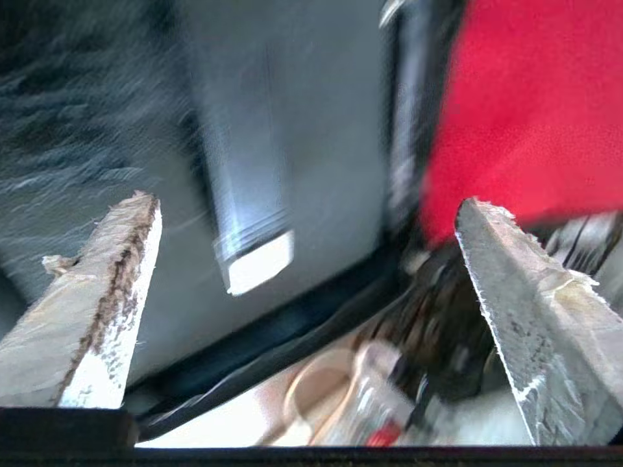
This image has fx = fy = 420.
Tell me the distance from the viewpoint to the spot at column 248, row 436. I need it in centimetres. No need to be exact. 62
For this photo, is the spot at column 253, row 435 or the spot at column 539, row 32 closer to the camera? spot at column 539, row 32
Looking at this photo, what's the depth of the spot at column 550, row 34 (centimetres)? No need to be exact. 20
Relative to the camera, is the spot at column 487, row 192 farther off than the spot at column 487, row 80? yes
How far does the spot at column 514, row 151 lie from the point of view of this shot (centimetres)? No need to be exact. 24
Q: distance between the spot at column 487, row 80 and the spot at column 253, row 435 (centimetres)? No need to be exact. 59
